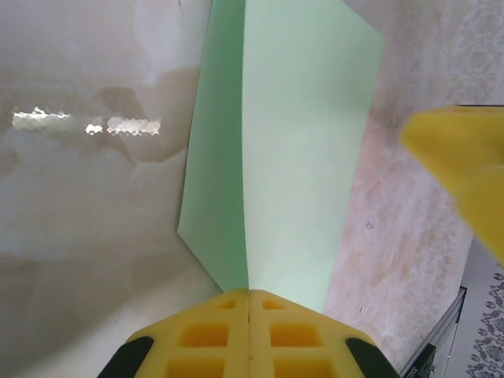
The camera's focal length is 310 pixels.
[INFO] fingertip move to the pale mint-green paper near column 279, row 122: right by 1.1cm, up by 4.4cm, forward by 4.6cm
